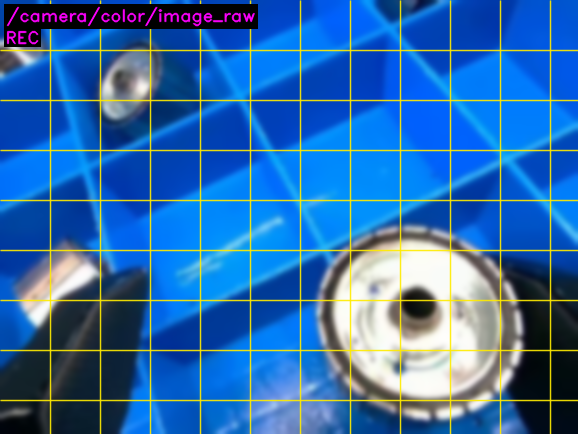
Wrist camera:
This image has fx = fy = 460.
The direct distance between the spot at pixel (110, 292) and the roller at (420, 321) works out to 6cm.
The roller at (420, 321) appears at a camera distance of 8cm.
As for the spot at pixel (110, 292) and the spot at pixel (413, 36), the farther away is the spot at pixel (413, 36).
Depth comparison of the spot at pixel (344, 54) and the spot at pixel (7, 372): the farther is the spot at pixel (344, 54).
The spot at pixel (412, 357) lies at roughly 8cm from the camera.
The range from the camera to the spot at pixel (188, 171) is 15cm.
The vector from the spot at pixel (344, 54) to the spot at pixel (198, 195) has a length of 7cm.
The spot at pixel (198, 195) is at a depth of 16cm.
